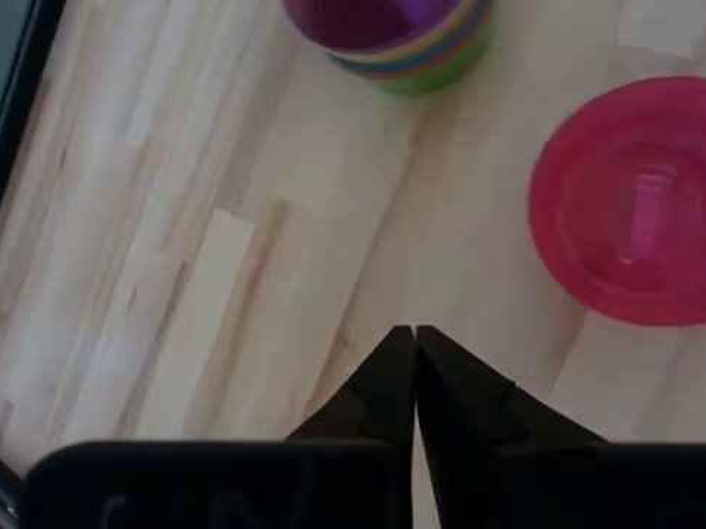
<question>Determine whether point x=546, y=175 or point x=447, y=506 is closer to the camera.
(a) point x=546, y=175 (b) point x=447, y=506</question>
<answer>b</answer>
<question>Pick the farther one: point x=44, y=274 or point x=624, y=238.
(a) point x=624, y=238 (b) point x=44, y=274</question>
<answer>b</answer>
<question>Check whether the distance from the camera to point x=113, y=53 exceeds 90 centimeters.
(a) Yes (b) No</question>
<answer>b</answer>
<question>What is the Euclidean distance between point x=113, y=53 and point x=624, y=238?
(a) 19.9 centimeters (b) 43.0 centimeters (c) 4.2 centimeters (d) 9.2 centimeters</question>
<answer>b</answer>
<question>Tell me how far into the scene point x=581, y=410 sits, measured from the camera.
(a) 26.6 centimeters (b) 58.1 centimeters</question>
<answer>a</answer>
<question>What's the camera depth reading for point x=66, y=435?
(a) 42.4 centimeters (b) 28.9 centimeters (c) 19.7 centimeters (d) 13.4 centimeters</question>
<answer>a</answer>
